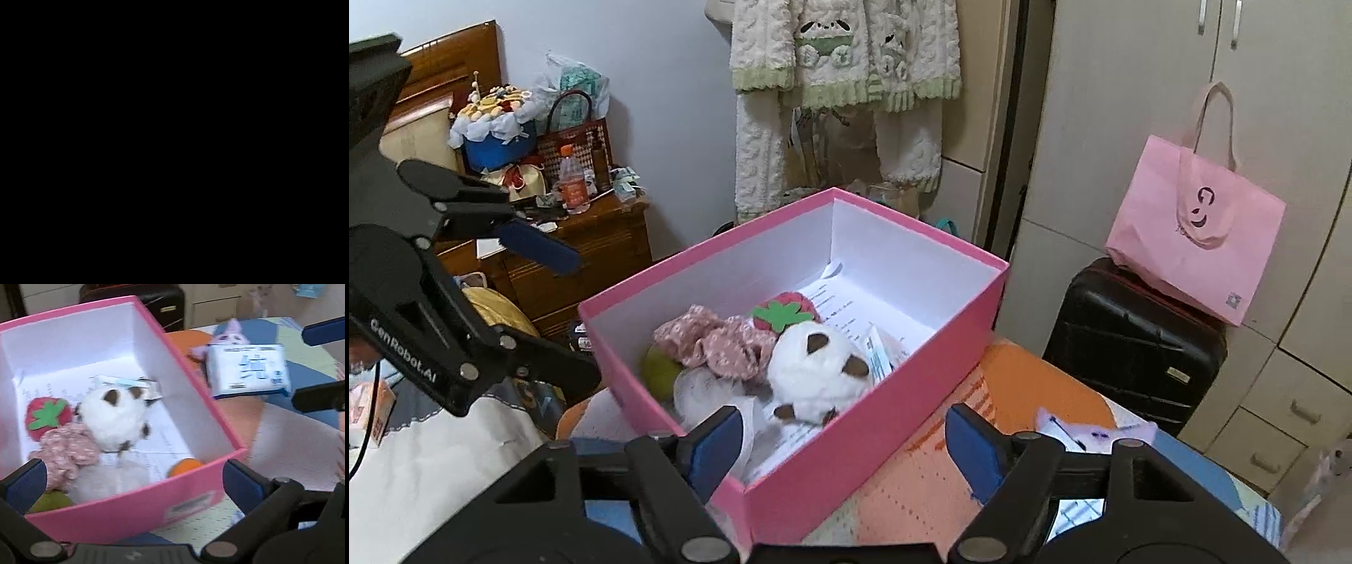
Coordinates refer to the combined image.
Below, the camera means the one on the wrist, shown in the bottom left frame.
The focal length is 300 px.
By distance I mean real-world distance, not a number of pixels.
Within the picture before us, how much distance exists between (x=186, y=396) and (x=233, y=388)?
0.395 feet

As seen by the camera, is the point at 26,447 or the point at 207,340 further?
the point at 207,340

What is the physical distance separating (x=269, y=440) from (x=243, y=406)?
2.55 inches

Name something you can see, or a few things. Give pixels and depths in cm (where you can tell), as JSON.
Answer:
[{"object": "white plush panda", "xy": [117, 417], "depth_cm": 31.5}, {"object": "pale purple plush", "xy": [233, 337], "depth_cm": 46.4}, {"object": "tissue packet", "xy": [128, 383]}, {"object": "pink floral scrunchie", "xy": [68, 450], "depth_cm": 26.1}, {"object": "red strawberry plush", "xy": [48, 413], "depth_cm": 33.8}, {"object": "white tissue pack", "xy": [249, 371], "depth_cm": 42.1}]

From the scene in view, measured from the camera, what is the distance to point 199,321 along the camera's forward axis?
1.339 m

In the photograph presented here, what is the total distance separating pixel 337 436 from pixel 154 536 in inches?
11.43

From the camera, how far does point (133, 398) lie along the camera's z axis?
332 mm

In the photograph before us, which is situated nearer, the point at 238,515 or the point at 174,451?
the point at 238,515

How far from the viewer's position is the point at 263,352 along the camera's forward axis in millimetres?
429

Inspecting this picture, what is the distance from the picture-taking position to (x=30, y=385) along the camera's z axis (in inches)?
16.25

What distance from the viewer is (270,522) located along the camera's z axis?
0.078 m

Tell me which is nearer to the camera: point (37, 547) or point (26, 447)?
point (37, 547)

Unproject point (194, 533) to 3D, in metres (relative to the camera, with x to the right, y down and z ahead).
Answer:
(0.025, 0.115, 0.301)

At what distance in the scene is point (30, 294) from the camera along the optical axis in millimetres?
918

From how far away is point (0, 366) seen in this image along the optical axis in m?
0.324

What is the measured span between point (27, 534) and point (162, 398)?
34.2cm

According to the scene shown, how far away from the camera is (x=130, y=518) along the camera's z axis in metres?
0.244

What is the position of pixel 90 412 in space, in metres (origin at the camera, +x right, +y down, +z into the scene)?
(-0.087, -0.012, 0.312)
